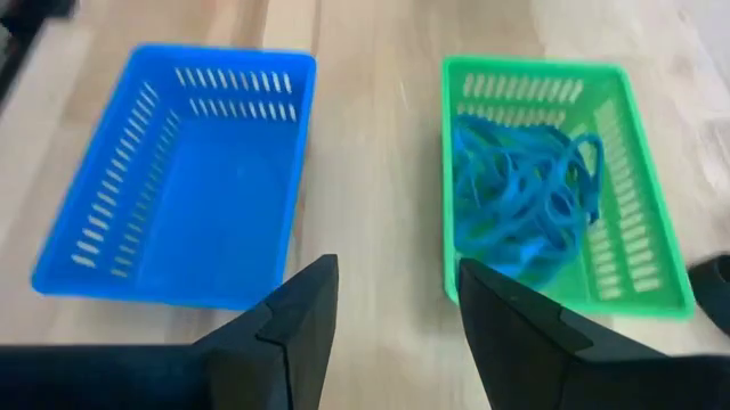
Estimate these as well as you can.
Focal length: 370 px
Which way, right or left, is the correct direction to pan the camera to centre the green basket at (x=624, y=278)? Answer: Right.
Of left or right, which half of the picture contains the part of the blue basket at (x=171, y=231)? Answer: Left.
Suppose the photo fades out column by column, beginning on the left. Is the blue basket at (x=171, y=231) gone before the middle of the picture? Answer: Yes.
